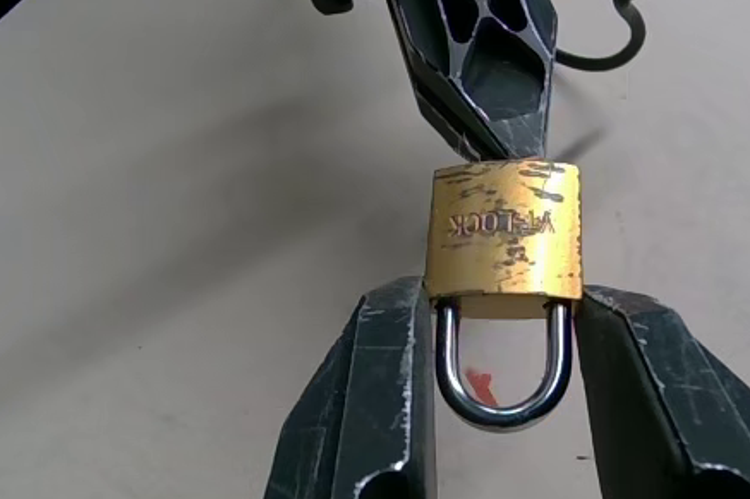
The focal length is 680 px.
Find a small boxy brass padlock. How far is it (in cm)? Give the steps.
Pixel: (505, 256)
Edge pixels: (500, 162), (509, 428)
Size in the image = sqrt((509 - 500)^2 + (428 - 162)^2) = 266 px
Physical size ≈ 4.3 cm
Depth = focal length * physical size / size in the image = 680 * 4.3 / 266 = 11.0 cm
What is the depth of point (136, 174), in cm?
19.5
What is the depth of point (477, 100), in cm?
12.0
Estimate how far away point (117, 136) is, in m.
0.200
